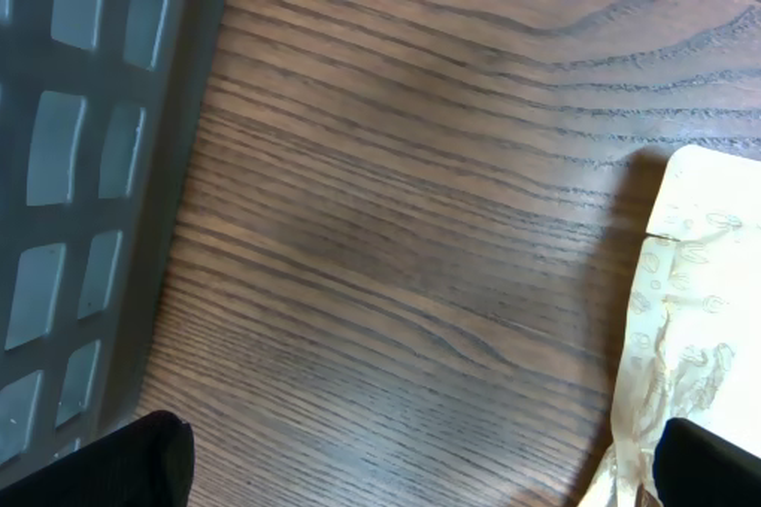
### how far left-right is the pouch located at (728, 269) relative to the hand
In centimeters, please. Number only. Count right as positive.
8

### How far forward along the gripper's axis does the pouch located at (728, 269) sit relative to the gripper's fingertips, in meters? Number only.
0.04

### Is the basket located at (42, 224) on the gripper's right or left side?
left

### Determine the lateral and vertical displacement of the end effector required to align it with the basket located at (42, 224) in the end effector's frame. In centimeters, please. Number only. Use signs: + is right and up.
-9, 3

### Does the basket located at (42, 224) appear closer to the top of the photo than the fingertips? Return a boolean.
True

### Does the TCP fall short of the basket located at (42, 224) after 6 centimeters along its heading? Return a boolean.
False

